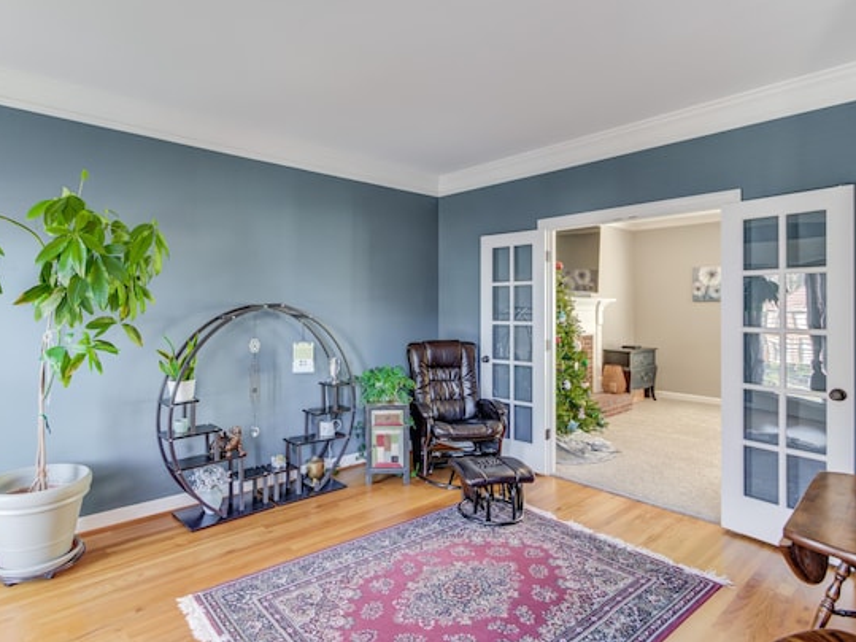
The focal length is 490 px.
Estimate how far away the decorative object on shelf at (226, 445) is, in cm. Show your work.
Endpoints: (210, 449), (243, 443)
True span ≈ 23.5 cm
Span in pixels = sqrt((243 - 210)^2 + (449 - 443)^2) = 34 px
Distance from the camera = focal length * true span / span in pixels = 490 * 23.5 / 34 = 338.7 cm
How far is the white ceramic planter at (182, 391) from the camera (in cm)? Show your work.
Endpoints: (165, 391), (195, 391)
True span ≈ 20.4 cm
Span in pixels = 195 - 165 = 30 px
Distance from the camera = focal length * true span / span in pixels = 490 * 20.4 / 30 = 333.2 cm
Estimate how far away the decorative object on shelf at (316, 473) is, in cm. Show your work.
Endpoints: (315, 456), (316, 490)
True span ≈ 26.5 cm
Span in pixels = sqrt((316 - 315)^2 + (490 - 456)^2) = 34 px
Distance from the camera = focal length * true span / span in pixels = 490 * 26.5 / 34 = 381.9 cm
